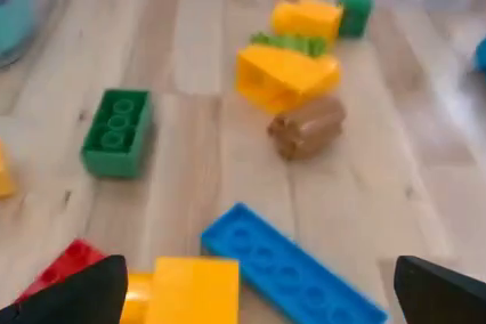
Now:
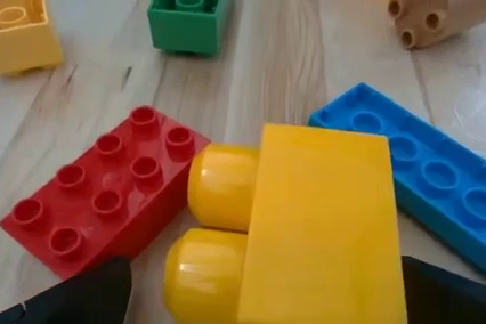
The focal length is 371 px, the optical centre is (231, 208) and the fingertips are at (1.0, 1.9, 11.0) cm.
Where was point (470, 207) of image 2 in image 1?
[307, 299]
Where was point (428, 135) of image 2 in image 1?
[284, 244]
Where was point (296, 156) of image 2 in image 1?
[179, 284]
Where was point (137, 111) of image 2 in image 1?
[69, 247]
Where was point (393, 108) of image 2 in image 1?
[260, 223]
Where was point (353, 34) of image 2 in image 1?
[244, 148]
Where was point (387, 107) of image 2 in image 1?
[256, 222]
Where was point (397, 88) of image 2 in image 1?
[273, 196]
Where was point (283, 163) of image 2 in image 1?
[170, 290]
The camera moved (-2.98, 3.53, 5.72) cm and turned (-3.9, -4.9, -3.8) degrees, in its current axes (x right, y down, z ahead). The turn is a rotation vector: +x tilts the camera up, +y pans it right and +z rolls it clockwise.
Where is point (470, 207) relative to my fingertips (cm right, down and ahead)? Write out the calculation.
Match in image 1: (307, 299)
Lens distortion: small
With the camera's turn undone = (307, 299) rotated by (3.9, 4.9, 3.8) degrees = (334, 280)
Shift in x = 334 - 470 = -136 px
Pixels from centre = 334 - 231 = 103 px
Depth = (focal length * move right - pixels from centre * move ahead) / shift = (371 * (-2.98) - 103 * 5.72) / (-136) = (-1105.58 - 589.16) / (-136) = -1694.74 / (-136) = 12.5 cm
Right of the camera = (x - centre x) * depth / focal length = (470 - 231) * 12.5 / 371 = 8.1 cm
Down from the camera = (y - centre y) * depth / focal length = (207 - 208) * 12.5 / 371 = 0.0 cm
Offset = (right, down, depth) - fingertips = (8.1, 0.0, 12.5) - (1.0, 1.9, 11.0) = (7.1, -1.9, 1.5) cm
Would the fingertips close on that exact spot? no
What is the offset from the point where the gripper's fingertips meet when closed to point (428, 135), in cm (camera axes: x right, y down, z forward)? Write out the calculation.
Match in image 1: (284, 244)
Lens distortion: small
With the camera's turn undone = (284, 244) rotated by (3.9, 4.9, 3.8) degrees = (315, 224)
Shift in x = 315 - 428 = -113 px
Pixels from centre = 315 - 231 = 84 px
Depth = (focal length * move right - pixels from centre * move ahead) / shift = (371 * (-2.98) - 84 * 5.72) / (-113) = (-1105.58 - 480.48) / (-113) = -1586.06 / (-113) = 14.0 cm
Right of the camera = (x - centre x) * depth / focal length = (428 - 231) * 14.0 / 371 = 7.4 cm
Down from the camera = (y - centre y) * depth / focal length = (135 - 208) * 14.0 / 371 = -2.8 cm
Offset = (right, down, depth) - fingertips = (7.4, -2.8, 14.0) - (1.0, 1.9, 11.0) = (6.4, -4.7, 3.0) cm
Would the fingertips close on that exact spot? no
